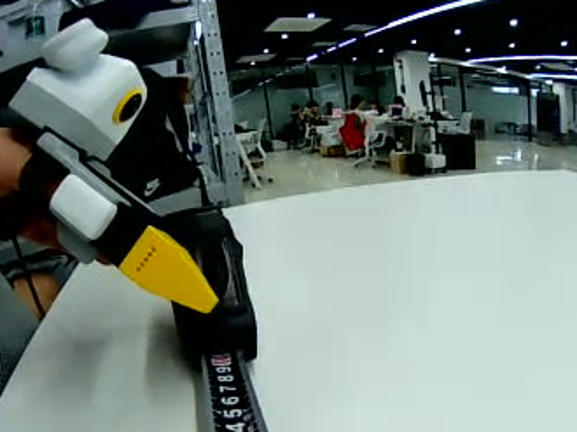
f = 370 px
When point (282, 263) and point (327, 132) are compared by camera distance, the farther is point (327, 132).
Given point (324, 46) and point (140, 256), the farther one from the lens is point (324, 46).
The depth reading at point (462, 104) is 5.6 meters.
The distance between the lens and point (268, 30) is 5.3 meters.
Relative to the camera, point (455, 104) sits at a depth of 5.7 meters.
